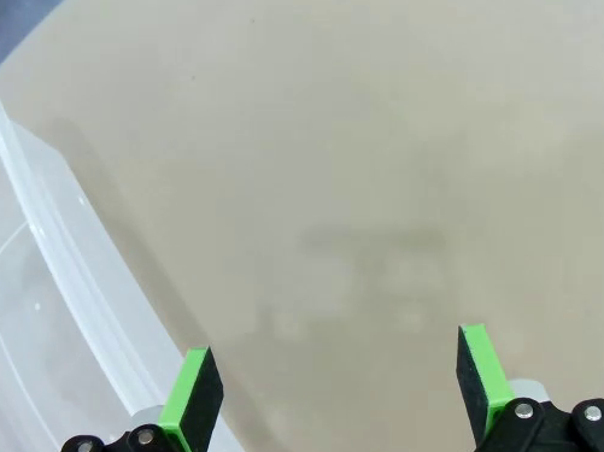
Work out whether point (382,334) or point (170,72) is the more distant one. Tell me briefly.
Point (170,72), by depth.
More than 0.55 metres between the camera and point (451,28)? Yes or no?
no
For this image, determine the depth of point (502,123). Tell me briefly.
Looks like 0.252 metres.
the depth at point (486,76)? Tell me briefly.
Roughly 0.256 metres from the viewpoint.
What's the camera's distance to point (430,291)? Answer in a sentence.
Its depth is about 0.249 metres.
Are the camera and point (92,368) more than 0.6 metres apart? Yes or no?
no
